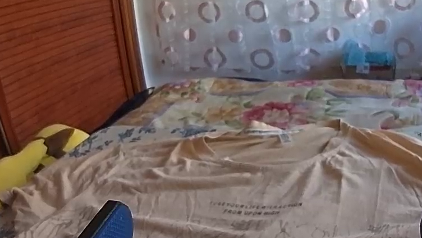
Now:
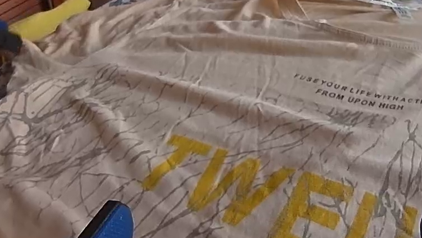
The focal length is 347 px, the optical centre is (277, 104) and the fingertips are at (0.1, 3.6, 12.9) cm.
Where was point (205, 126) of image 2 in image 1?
out of view
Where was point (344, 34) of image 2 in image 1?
[241, 166]
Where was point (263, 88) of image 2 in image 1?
[190, 214]
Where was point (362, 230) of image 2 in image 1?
out of view
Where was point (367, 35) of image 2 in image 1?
[256, 165]
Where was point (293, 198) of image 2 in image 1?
out of view
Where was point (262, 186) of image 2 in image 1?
out of view
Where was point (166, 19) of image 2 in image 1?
[117, 169]
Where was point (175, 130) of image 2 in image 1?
out of view
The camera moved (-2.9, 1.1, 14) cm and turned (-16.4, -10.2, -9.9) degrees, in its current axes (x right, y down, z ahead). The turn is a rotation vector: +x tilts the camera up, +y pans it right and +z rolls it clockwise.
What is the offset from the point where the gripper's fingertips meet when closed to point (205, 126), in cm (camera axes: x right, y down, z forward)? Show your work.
In image 1: out of view, so can't triangulate
Estimated depth ≈ 20.9 cm
Right of the camera = (x − centre x) × depth ÷ focal length = (205 − 277) × 20.9 ÷ 347 = -4.3 cm
Down from the camera = (y − centre y) × depth ÷ focal length = (126 − 104) × 20.9 ÷ 347 = 1.3 cm
Offset = (right, down, depth) − fingertips = (-4.3, 1.3, 20.9) − (0.1, 3.6, 12.9) = (-4.4, -2.3, 8.0) cm
Between the fingers? no
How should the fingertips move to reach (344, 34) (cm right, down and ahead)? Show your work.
In image 1: (241, 166)
Lens distortion: too large to triangulate
Estimated depth ≈ 28.5 cm
Right of the camera ≈ 5.7 cm
Down from the camera ≈ -5.9 cm
Offset = (right, down, depth) − fingertips = (5.7, -5.9, 28.5) − (0.1, 3.6, 12.9) = (5.6, -9.5, 15.6) cm
Between the fingers? no
